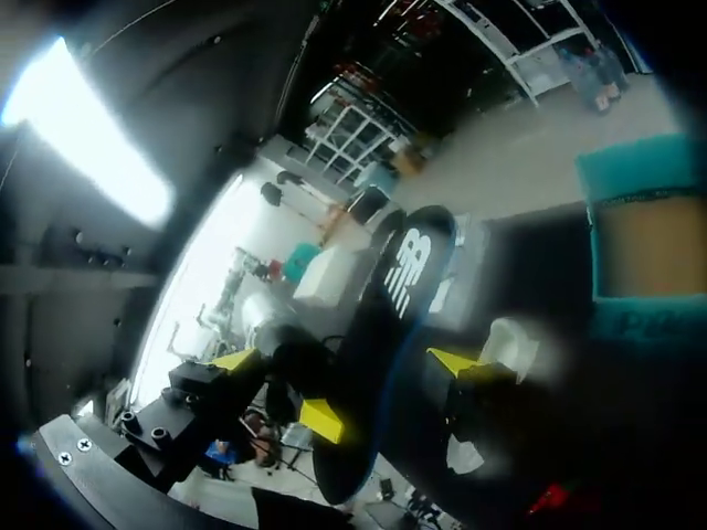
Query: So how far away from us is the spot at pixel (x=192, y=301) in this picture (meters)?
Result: Approximately 3.70 m
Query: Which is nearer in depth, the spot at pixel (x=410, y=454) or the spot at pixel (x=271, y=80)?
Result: The spot at pixel (x=410, y=454)
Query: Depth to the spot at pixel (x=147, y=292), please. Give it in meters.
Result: Approximately 3.39 m
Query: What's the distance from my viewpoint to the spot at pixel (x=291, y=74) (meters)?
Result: Approximately 2.87 m
